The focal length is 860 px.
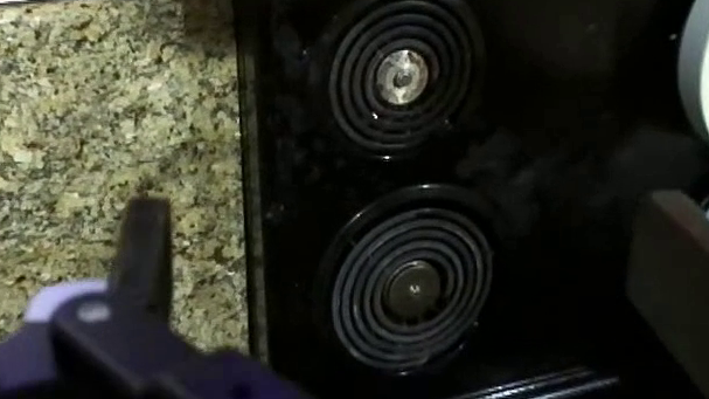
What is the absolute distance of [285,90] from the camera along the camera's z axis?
0.81 meters

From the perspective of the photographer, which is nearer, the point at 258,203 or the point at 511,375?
the point at 258,203

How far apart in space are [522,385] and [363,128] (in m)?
0.41

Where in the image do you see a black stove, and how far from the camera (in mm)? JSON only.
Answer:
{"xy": [544, 40], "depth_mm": 898}

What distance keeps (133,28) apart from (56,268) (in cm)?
26.0

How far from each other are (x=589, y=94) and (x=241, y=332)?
460mm

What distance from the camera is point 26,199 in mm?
811

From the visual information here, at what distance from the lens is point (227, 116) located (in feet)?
2.82

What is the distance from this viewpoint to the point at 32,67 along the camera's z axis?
763 millimetres

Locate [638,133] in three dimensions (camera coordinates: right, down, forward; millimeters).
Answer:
(310, -74, 992)

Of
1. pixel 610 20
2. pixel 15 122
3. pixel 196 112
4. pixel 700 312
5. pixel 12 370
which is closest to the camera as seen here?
pixel 12 370

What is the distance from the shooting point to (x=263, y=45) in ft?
2.58

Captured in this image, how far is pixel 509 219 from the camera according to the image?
97.0 centimetres

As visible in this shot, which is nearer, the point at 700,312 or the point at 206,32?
the point at 700,312

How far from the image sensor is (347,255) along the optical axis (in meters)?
0.91

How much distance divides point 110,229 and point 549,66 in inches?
19.06

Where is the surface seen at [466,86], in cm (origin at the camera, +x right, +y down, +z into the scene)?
(11.1, -11.5, 88.2)

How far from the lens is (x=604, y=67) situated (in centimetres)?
94.0
